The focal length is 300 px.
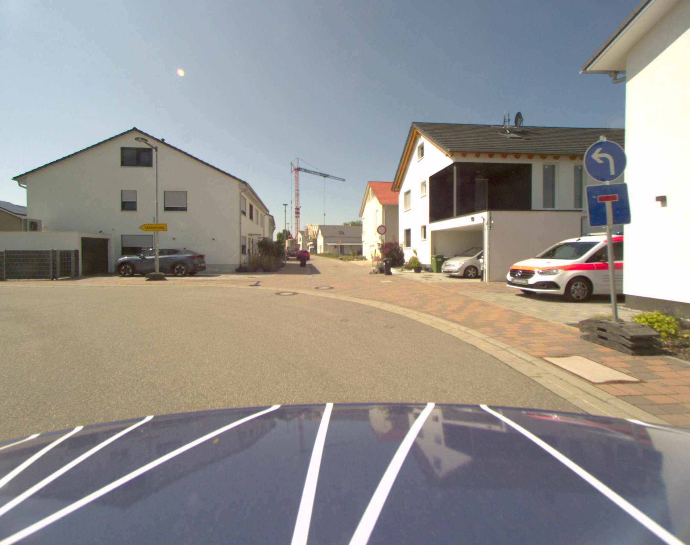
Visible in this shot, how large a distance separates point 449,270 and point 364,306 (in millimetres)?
7350

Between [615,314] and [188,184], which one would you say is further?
[188,184]

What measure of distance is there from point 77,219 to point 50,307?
1304cm

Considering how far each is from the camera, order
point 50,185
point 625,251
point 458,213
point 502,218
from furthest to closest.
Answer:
point 50,185, point 458,213, point 502,218, point 625,251

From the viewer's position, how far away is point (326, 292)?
444 inches

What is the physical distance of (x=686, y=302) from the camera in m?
6.01

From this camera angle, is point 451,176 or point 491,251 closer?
point 491,251

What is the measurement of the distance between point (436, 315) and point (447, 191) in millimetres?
13392

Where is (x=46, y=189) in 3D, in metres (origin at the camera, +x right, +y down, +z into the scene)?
(-18.49, -5.17, 17.40)

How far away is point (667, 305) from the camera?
6.33 m

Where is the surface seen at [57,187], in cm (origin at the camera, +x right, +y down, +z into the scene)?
(-1792, -530, 1750)

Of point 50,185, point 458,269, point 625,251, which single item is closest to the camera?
point 625,251

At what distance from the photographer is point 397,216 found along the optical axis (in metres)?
29.6

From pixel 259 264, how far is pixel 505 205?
1608cm

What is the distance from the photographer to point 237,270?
1928 centimetres

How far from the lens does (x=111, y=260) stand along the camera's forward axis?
18178 millimetres

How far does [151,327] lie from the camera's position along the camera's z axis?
649cm

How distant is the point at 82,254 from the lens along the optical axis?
15939mm

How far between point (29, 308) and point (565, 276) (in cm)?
1484

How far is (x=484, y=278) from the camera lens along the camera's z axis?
13045 millimetres

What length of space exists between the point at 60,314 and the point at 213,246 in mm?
11762

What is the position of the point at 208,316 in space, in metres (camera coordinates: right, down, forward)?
(-3.45, 1.10, 7.49)
